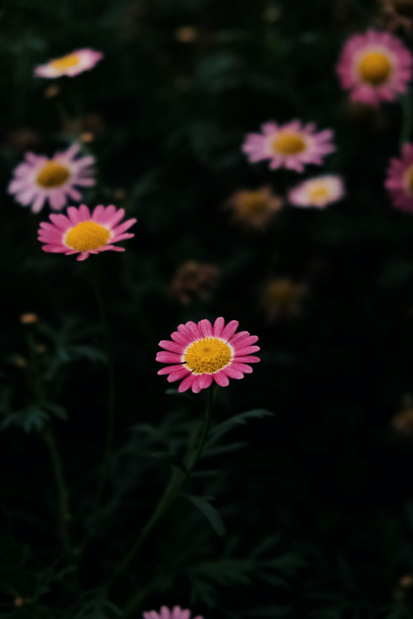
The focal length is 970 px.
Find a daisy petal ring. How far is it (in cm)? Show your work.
Position in the image: (207, 355)
Opposite edges: (156, 360), (257, 346)
Apparent size = sqrt((257 - 156)^2 + (360 - 346)^2) = 102 px
True size ≈ 4.4 cm
Distance = focal length * true size / apparent size = 970 * 4.4 / 102 = 41.8 cm
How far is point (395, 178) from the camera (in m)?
0.64
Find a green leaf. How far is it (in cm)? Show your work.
Position in the image: (237, 421)
Opposite edges: (209, 435), (269, 410)
Apparent size = sqrt((269 - 209)^2 + (435 - 410)^2) = 65 px
True size ≈ 3.0 cm
Distance = focal length * true size / apparent size = 970 * 3.0 / 65 = 44.8 cm
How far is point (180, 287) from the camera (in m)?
0.62
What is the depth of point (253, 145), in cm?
64.4
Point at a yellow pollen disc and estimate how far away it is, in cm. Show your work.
Position in the image: (207, 356)
Opposite edges: (185, 361), (230, 350)
Apparent size = sqrt((230 - 185)^2 + (361 - 350)^2) = 46 px
True size ≈ 2.0 cm
Distance = focal length * true size / apparent size = 970 * 2.0 / 46 = 42.2 cm
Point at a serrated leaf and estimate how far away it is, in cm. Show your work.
Position in the image: (208, 512)
Opposite edges: (184, 494), (225, 533)
Apparent size = sqrt((225 - 184)^2 + (533 - 494)^2) = 57 px
True size ≈ 2.5 cm
Distance = focal length * true size / apparent size = 970 * 2.5 / 57 = 42.5 cm
